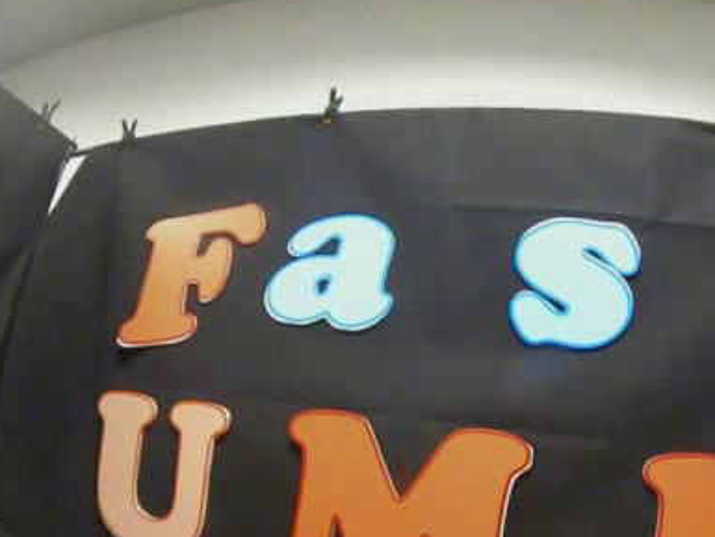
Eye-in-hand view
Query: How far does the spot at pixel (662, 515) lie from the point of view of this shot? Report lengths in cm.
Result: The camera is 62.6 cm from the spot at pixel (662, 515).
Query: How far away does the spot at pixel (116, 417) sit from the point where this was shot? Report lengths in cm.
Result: Close to 98.3 cm.
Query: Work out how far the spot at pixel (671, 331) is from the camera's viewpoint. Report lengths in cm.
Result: 74.3 cm, roughly.
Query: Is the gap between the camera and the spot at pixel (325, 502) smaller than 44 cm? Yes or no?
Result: no
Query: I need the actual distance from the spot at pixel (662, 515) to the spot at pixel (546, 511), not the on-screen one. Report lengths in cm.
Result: I'd say 14.9 cm.
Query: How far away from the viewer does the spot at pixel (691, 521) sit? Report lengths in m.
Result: Its depth is about 0.610 m.
